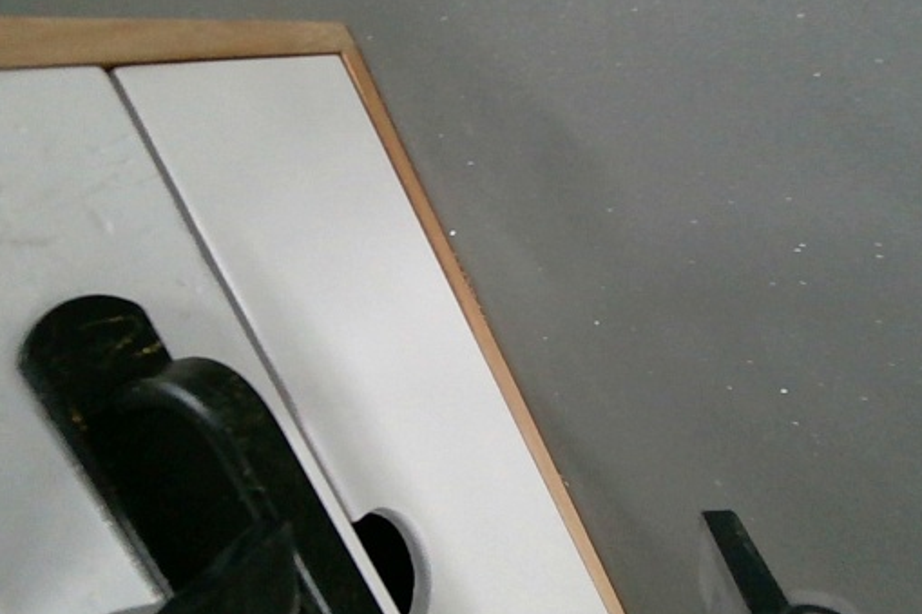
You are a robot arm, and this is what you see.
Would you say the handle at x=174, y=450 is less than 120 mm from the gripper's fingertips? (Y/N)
Y.

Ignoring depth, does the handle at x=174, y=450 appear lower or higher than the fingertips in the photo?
Higher.

